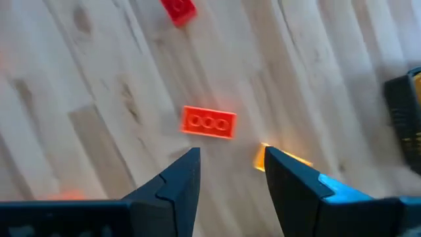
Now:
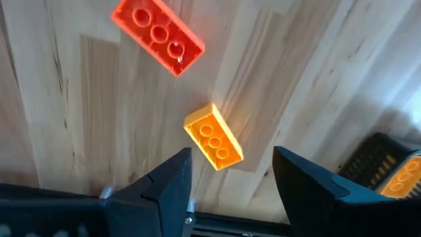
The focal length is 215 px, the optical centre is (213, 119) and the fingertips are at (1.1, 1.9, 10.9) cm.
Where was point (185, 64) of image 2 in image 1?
[230, 128]
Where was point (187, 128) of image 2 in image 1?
[259, 167]
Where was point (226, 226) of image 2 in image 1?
out of view
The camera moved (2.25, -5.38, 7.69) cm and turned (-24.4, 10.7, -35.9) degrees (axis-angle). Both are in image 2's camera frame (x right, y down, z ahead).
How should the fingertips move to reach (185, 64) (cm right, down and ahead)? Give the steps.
In image 1: (230, 128)
Lens distortion: small
With the camera's turn undone = (230, 128) rotated by (24.4, -10.7, 35.9) degrees = (212, 34)
Shift in y = 34 − 64 = -30 px
Pixels from centre = 34 − 119 = -85 px
Depth = (focal length × move down − pixels from centre × move ahead) / shift = (215 × (-5.38) − (-85) × 7.69) / (-30) = (-1156.7 − (-653.65)) / (-30) = -503.05 / (-30) = 16.8 cm
Right of the camera = (x − centre x) × depth / focal length = (185 − 213) × 16.8 / 215 = -2.2 cm
Down from the camera = (y − centre y) × depth / focal length = (64 − 119) × 16.8 / 215 = -4.3 cm
From the fingertips = (right, down, depth) − fingertips = (-2.2, -4.3, 16.8) − (1.1, 1.9, 10.9) = (-3.3, -6.2, 5.9) cm
If I closed now, would that point be between the fingertips? no
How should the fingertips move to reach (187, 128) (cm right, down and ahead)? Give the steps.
In image 1: (259, 167)
Lens distortion: small
With the camera's turn undone = (259, 167) rotated by (24.4, -10.7, 35.9) degrees = (212, 85)
Shift in y = 85 − 128 = -43 px
Pixels from centre = 85 − 119 = -34 px
Depth = (focal length × move down − pixels from centre × move ahead) / shift = (215 × (-5.38) − (-34) × 7.69) / (-43) = (-1156.7 − (-261.46)) / (-43) = -895.24 / (-43) = 20.8 cm
Right of the camera = (x − centre x) × depth / focal length = (187 − 213) × 20.8 / 215 = -2.5 cm
Down from the camera = (y − centre y) × depth / focal length = (128 − 119) × 20.8 / 215 = 0.9 cm
From the fingertips = (right, down, depth) − fingertips = (-2.5, 0.9, 20.8) − (1.1, 1.9, 10.9) = (-3.6, -1.0, 9.9) cm
If I closed now, would that point be between the fingertips? no
